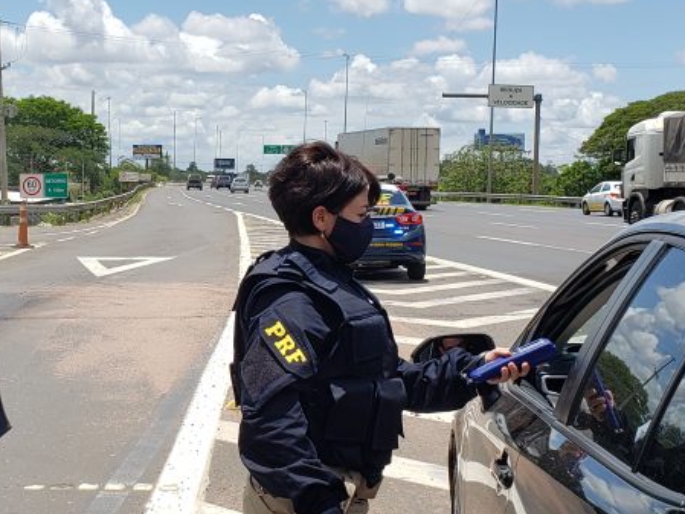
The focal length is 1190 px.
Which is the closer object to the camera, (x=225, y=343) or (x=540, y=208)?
(x=225, y=343)

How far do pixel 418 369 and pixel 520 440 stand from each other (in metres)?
0.33

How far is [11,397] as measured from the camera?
832 cm

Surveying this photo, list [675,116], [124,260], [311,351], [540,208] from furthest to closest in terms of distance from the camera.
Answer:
[540,208], [675,116], [124,260], [311,351]

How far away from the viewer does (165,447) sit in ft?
23.0

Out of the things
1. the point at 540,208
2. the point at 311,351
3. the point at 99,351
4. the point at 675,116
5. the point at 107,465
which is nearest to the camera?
the point at 311,351

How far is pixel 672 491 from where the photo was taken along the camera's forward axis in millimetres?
2254

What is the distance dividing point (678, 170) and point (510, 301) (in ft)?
55.5

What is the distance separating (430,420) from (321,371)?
17.3 ft

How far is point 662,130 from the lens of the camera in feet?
106

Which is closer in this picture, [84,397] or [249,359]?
[249,359]

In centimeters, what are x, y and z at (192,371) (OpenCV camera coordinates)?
(-123, 94, 965)

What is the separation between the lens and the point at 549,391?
11.2ft

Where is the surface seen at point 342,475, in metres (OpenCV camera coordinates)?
(0.00, 0.57, 3.13)

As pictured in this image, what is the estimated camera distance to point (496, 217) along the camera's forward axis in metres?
43.0

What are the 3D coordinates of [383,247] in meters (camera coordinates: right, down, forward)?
(0.59, -0.14, 17.69)

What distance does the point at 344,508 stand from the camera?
121 inches

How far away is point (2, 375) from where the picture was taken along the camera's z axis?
29.7 ft

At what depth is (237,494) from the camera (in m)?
6.01

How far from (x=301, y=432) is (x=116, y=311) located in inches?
434

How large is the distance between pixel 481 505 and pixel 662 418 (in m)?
1.14

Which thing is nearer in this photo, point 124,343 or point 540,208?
point 124,343

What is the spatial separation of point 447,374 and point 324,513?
2.21 feet
